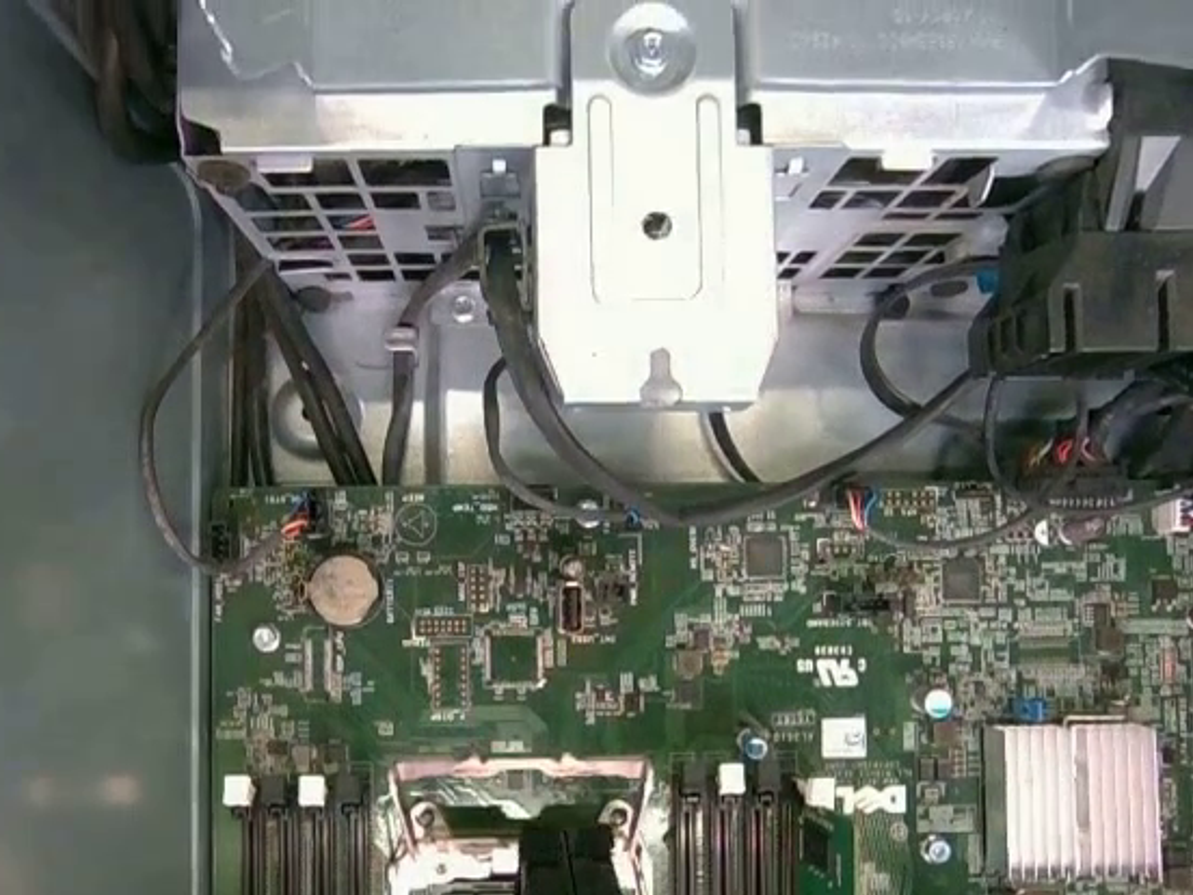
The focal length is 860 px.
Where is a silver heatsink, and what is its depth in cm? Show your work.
Pixel: (1073, 790)
Opposite edges: (987, 805), (1160, 801)
Apparent span = √((1160 − 987)² + (805 − 801)²) = 173 px
Real span ≈ 4.8 cm
Depth = focal length × real span / apparent span = 860 × 4.8 / 173 = 23.9 cm
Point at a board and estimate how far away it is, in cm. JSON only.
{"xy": [766, 697], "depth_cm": 25.0}
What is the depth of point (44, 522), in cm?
16.6
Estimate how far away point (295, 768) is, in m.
0.25
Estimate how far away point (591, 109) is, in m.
0.17
